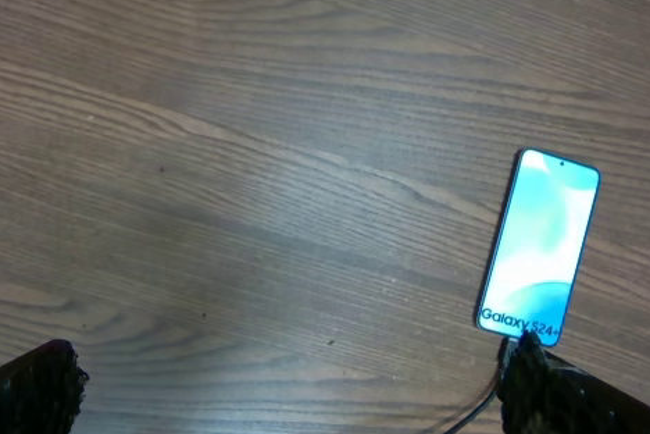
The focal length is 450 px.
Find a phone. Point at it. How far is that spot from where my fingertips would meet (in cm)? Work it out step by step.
Where the fingertips would meet: pixel (295, 367), depth ≈ 9.5 cm
Phone: pixel (553, 192), depth ≈ 38.0 cm
Ahead = object depth - fingertip depth = 38.0 - 9.5 = 28.5 cm
Right of the fingertips ≈ 21.6 cm
Down from the fingertips ≈ -4.7 cm
Straight-line distance = sqrt(ahead^2 + right^2 + down^2) = sqrt(28.5^2 + 21.6^2 + (-4.7)^2) = 36.1 cm
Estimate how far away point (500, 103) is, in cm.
38.5
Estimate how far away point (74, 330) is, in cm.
34.5
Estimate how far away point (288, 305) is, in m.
0.363
